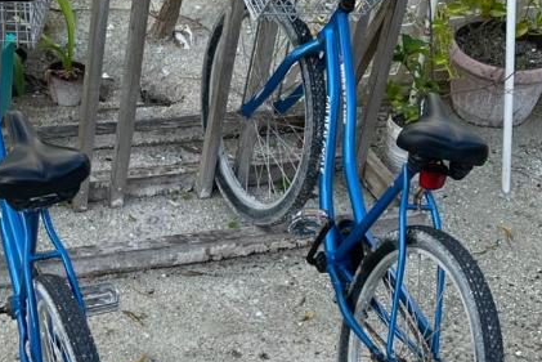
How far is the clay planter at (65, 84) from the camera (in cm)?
421.1
